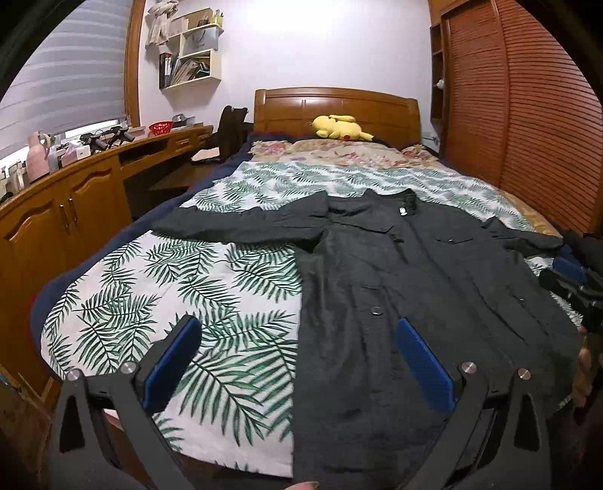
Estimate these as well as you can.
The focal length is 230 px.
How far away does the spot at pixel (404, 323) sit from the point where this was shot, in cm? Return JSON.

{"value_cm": 9.7}

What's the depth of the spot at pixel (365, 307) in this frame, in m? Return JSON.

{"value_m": 0.276}

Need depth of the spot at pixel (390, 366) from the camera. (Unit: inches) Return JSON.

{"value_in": 7.5}

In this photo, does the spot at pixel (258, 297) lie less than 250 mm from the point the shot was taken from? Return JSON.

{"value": false}

